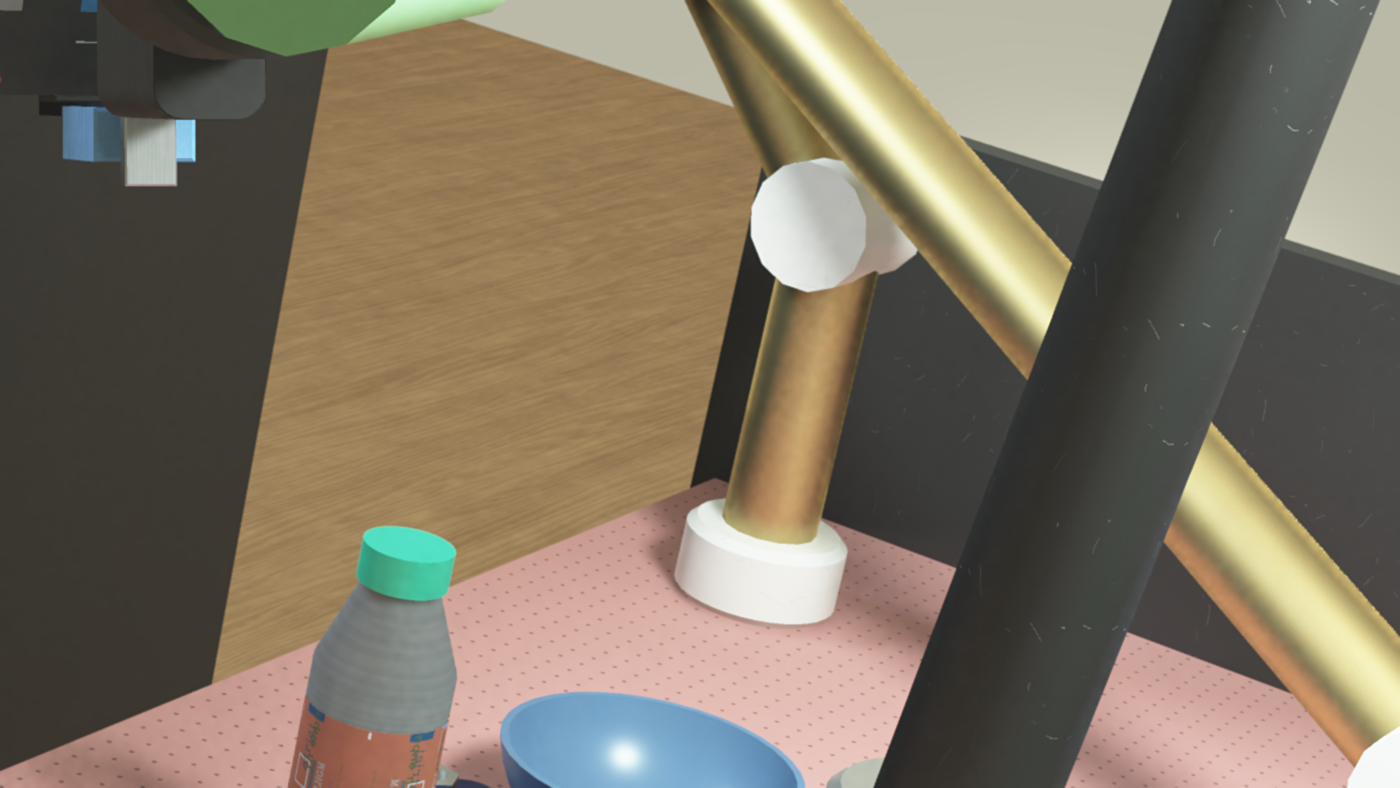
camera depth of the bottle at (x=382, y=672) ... 4 feet
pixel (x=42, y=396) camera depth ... 5 feet
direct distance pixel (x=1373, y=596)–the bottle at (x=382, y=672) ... 2 feet
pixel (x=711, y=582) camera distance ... 5 feet
